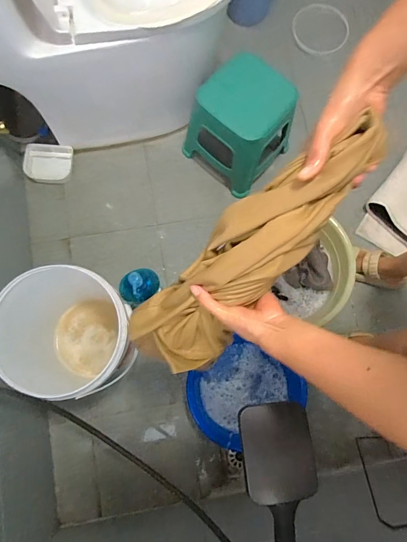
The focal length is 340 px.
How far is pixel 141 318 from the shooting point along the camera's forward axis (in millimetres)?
502

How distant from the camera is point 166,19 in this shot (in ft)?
2.770

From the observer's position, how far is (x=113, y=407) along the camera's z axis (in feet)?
3.209

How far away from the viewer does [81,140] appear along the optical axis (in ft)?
3.716

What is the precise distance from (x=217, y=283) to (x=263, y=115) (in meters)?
0.721

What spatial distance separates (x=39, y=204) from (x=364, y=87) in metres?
1.056

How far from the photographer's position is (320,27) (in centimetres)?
132.1

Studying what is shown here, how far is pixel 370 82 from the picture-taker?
0.365 meters

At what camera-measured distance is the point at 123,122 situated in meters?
1.121

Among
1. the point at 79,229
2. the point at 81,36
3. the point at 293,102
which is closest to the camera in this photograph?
the point at 81,36

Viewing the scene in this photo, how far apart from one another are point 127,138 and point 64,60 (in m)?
0.335

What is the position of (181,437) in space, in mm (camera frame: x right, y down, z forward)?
(-67, 518, 1017)

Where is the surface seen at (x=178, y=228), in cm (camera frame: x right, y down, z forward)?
(-8.2, -13.6, 114.3)

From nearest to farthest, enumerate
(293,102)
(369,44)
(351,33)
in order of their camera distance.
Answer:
(369,44), (293,102), (351,33)

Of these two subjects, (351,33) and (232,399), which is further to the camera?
(351,33)

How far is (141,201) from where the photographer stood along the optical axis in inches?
46.02

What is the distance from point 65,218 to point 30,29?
1.647ft

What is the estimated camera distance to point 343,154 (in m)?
0.370

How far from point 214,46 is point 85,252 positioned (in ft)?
2.312

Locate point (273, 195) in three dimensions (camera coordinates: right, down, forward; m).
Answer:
(0.079, -0.084, 0.396)

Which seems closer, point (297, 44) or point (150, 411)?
point (150, 411)

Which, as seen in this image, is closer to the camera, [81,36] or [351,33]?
[81,36]

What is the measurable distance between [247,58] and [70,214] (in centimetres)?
69.8
